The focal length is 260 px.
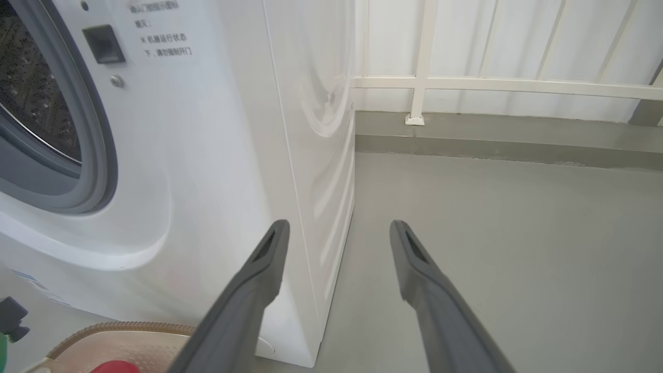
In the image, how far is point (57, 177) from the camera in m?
0.33

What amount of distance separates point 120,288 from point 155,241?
0.511 ft

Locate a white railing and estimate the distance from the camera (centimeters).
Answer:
(497, 85), 94.8 centimeters

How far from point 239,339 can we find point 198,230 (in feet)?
0.65

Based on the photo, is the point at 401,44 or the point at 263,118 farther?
the point at 401,44

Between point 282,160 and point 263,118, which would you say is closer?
point 263,118

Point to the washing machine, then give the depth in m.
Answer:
[207, 155], 0.175 m

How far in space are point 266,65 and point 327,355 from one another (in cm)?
46.7

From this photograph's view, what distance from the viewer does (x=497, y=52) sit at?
973mm

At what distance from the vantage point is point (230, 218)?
0.21m

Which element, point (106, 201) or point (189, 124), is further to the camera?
point (106, 201)

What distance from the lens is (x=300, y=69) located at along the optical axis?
0.23 meters

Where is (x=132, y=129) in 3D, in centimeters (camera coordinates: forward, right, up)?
(20.0, -15.9, 6.3)

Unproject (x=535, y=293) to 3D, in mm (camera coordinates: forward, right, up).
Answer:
(534, 439, -185)

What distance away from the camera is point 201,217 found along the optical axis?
21.9 cm

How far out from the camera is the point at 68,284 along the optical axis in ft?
1.39

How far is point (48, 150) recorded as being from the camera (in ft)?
1.18

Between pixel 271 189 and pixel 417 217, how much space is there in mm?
621

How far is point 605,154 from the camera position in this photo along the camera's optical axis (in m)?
0.86
